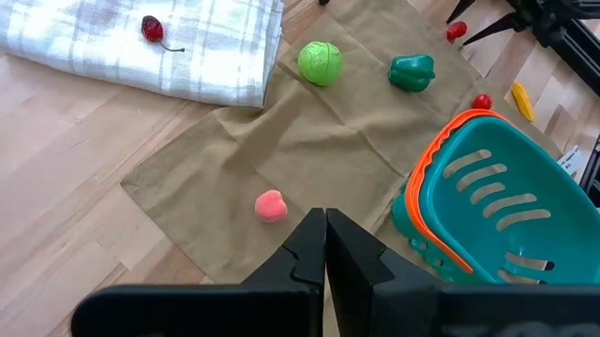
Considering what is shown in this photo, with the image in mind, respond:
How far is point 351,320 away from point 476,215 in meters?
0.40

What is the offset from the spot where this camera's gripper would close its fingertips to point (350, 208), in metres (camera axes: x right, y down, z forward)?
(0.045, 0.024, 0.240)

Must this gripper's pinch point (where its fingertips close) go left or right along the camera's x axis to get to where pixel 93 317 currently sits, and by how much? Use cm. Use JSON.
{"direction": "left", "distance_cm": 3.4}

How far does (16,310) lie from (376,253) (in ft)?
1.04

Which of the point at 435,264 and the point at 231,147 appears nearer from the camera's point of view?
the point at 231,147

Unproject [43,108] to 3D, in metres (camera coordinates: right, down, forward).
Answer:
(-0.241, -0.059, 0.280)

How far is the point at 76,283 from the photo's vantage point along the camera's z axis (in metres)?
0.26

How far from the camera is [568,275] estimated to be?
33.8 centimetres

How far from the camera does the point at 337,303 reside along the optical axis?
0.09m

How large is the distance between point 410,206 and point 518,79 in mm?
377

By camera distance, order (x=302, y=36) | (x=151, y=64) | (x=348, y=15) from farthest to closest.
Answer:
(x=348, y=15) > (x=302, y=36) > (x=151, y=64)

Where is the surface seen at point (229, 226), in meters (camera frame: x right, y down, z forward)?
(-0.073, 0.055, 0.305)

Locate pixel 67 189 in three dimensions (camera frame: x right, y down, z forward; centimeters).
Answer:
(-21.3, 1.7, 27.2)

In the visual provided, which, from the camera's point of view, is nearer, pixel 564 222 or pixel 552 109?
pixel 564 222

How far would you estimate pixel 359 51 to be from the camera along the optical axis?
40.1 cm

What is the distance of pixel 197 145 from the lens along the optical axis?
1.024ft

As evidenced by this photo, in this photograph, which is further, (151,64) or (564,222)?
(564,222)

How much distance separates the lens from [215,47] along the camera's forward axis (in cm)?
32.0

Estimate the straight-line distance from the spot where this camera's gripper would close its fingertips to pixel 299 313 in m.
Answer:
0.07

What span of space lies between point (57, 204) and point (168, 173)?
3.75 inches

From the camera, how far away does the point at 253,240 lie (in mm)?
310

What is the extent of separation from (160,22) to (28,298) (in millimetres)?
277

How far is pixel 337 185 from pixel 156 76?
0.725 feet

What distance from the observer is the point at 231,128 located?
319 mm

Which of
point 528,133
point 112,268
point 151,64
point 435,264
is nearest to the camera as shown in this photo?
point 112,268

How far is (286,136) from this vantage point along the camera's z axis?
0.34m

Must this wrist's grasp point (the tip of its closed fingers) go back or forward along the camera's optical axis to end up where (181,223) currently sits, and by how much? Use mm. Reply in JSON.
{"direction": "forward", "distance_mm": 184}
